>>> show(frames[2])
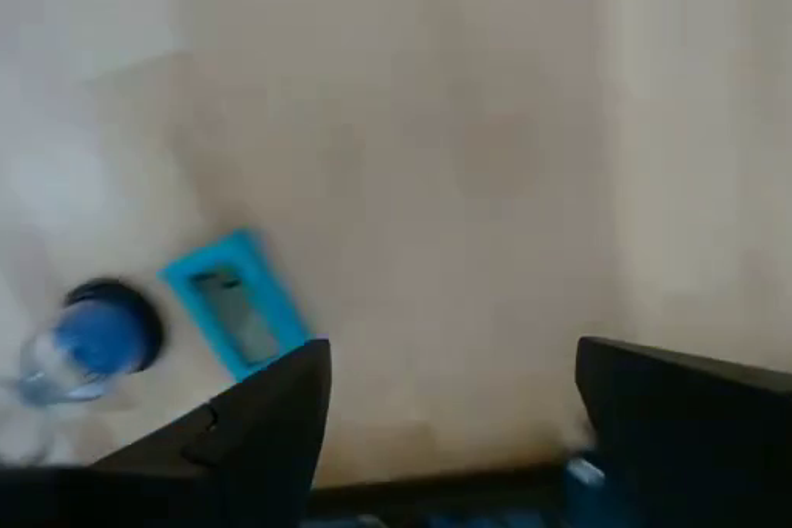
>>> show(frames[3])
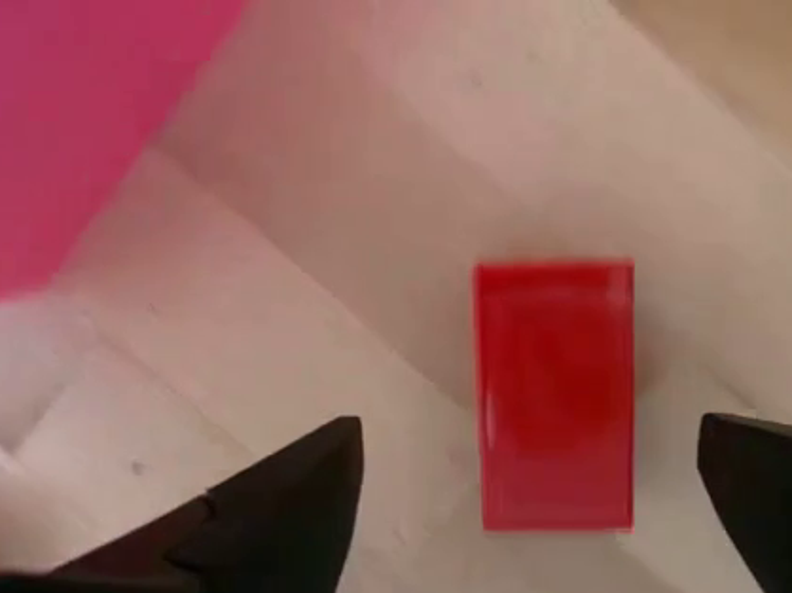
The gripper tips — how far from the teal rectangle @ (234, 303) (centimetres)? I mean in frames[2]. About 12.3 centimetres.
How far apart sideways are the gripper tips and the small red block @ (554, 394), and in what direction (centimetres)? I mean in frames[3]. Right: 0.5 centimetres.
